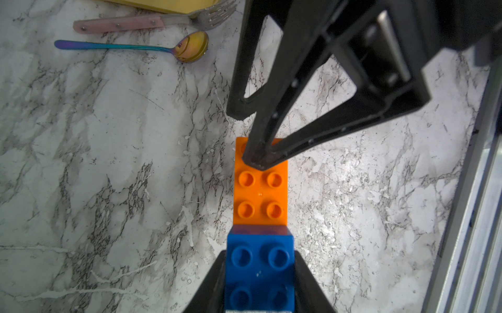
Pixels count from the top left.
Input: Work out how far left or right the orange brick @ column 260, row 188 is from the claw.
Output: Right: 0.2 centimeters.
Input: To get the tool pointing straight at the blue lego brick @ column 260, row 250, which way do I go and by how much?
Output: Right: 0.2 centimeters, up: 1.8 centimeters.
Input: Where does the orange brick @ column 260, row 188 lie vertically with respect to the gripper's line of approach, according to the wrist camera?
Options: down: 3.1 centimeters | up: 3.1 centimeters
Output: up: 3.1 centimeters
Input: What's the distance to the blue lego brick @ column 260, row 250 from the camera position?
Options: 7.9 centimeters | 15.6 centimeters
Output: 7.9 centimeters
